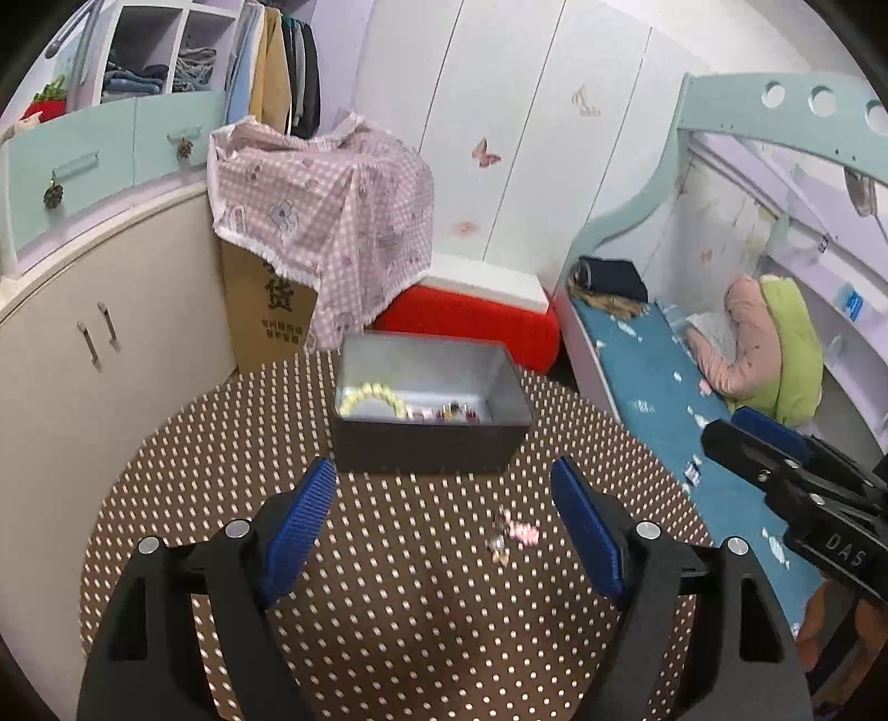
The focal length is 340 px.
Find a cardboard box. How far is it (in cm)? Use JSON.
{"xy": [270, 309], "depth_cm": 95.4}
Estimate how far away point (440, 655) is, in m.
0.161
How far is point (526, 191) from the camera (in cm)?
133.2
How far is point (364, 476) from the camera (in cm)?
25.7
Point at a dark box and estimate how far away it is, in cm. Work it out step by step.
Pixel: (430, 371)
Opposite edges: (430, 472), (433, 336)
Size in pixels = sqrt((433 - 430)^2 + (472 - 336)^2) = 136 px
Actual size ≈ 11.5 cm
Depth = focal length * actual size / size in pixels = 340 * 11.5 / 136 = 28.8 cm
